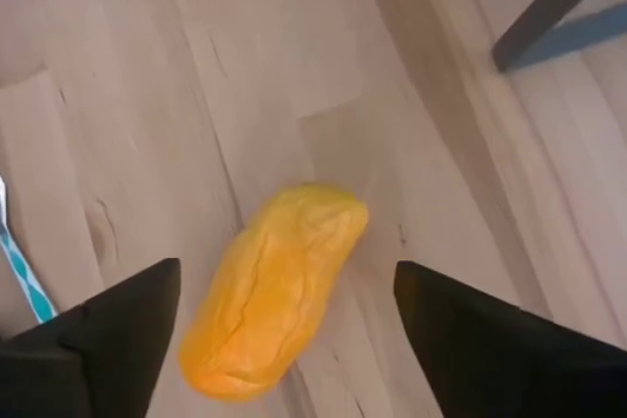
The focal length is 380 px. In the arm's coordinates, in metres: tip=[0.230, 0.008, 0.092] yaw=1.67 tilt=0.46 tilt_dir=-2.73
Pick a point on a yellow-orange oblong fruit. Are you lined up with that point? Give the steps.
Yellow-orange oblong fruit: at (266, 287)
Where the gripper would land: (303, 259)
Offset right in the picture: about -0.016 m
Offset up in the picture: about -0.012 m
Picture right, in the arm's axes = (cos(yaw), sin(yaw)) = (cos(1.67), sin(1.67)) = (-0.099, 0.995)
Picture up, in the arm's axes = (-sin(yaw), cos(yaw)) = (-0.995, -0.099)
Move = offset right * picture right + offset up * picture up = -0.016 * (-0.099, 0.995) + (-0.012) * (-0.995, -0.099) = (0.014, -0.015) m
Goal = tip + move = (0.230, 0.008) + (0.014, -0.015) = (0.244, -0.007) m
Distance to move = sqrt(0.014^2 + (-0.015)^2) = 0.021 m
Lined up (within 0.02 m)? 0.021 >= 0.02, so no
